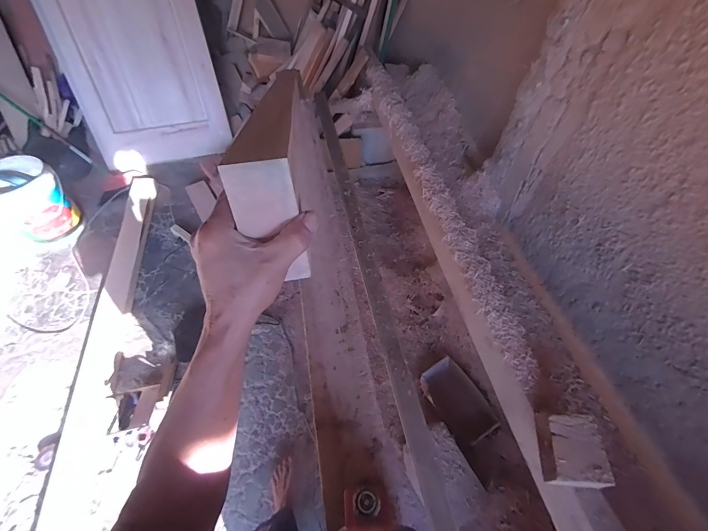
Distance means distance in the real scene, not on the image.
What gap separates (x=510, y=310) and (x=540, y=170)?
1.382ft

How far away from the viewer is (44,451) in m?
1.247

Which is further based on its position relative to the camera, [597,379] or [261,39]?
[261,39]

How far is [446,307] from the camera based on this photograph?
153.9cm

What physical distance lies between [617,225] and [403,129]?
2.594 ft

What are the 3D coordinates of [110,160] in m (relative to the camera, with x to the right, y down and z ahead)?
(-1.551, -0.667, 2.158)

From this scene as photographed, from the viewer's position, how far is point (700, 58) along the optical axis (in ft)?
1.804

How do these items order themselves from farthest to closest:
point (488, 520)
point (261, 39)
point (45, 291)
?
point (261, 39) > point (45, 291) > point (488, 520)

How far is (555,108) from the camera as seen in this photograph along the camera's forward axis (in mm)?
856

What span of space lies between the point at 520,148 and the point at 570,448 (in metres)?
0.777

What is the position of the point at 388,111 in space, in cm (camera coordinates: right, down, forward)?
(13.9, -62.5, 137.8)

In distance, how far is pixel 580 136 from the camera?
0.797 metres

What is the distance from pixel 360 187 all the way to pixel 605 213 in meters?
1.486

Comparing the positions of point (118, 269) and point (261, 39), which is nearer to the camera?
point (118, 269)

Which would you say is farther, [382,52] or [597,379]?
[382,52]

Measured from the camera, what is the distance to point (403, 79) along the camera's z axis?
5.252 ft

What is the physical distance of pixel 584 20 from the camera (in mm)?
728

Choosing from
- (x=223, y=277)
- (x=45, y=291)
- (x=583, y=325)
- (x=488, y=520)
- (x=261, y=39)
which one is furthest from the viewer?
(x=261, y=39)

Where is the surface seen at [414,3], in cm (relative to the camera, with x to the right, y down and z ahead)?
(28.8, -123.8, 160.0)

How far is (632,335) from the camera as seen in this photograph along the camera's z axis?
0.765 meters

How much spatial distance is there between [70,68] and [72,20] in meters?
0.254

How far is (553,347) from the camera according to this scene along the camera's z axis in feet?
2.819

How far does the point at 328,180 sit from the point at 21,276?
1690 millimetres
